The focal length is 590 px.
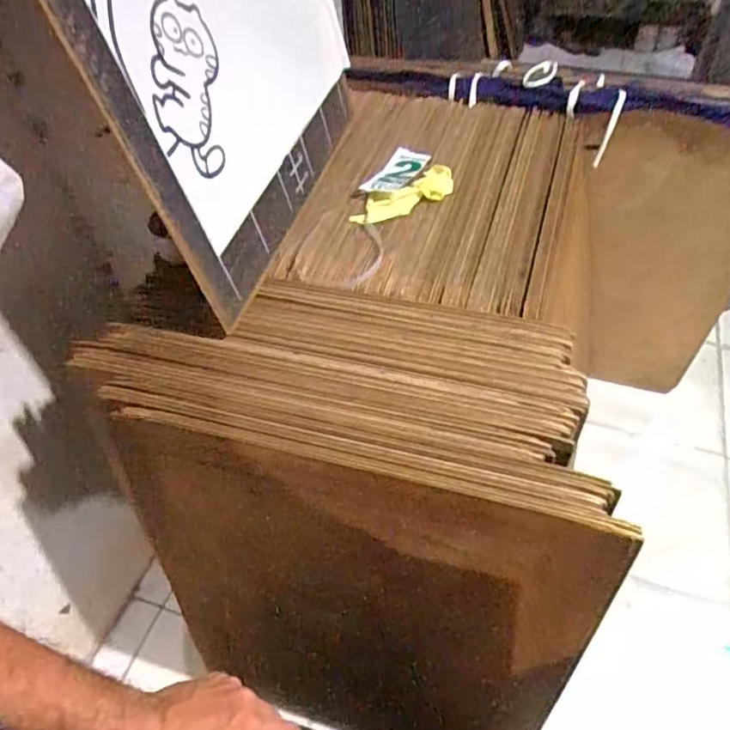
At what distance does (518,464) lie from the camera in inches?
25.02

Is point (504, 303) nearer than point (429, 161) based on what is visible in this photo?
Yes

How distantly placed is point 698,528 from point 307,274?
46.75 inches

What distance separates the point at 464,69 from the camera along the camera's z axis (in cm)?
119.1

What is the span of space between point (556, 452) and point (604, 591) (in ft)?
0.530

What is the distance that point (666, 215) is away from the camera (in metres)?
1.230

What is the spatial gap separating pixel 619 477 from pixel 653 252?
0.570m

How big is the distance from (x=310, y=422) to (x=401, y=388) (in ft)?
0.384

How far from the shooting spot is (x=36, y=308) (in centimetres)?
89.8

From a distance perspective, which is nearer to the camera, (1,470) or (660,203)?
(1,470)

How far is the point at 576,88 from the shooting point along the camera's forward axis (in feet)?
3.630

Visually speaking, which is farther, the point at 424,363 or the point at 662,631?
the point at 662,631

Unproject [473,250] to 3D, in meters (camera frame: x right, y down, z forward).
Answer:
(0.161, -0.170, 0.868)

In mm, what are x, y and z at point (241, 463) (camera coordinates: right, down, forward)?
(-149, 119, 708)

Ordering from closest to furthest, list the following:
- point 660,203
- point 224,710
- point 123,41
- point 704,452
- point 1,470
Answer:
1. point 224,710
2. point 123,41
3. point 1,470
4. point 660,203
5. point 704,452

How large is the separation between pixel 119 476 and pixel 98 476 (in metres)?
0.039

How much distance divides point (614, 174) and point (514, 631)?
90.4 cm

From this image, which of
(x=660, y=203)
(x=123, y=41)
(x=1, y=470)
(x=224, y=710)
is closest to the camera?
(x=224, y=710)

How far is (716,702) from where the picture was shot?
47.42 inches

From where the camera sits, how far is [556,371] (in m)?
0.706

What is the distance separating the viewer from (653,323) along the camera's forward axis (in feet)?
4.682

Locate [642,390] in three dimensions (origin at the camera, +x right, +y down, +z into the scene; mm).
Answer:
(761, 69, 1604)

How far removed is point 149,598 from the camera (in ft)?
4.382
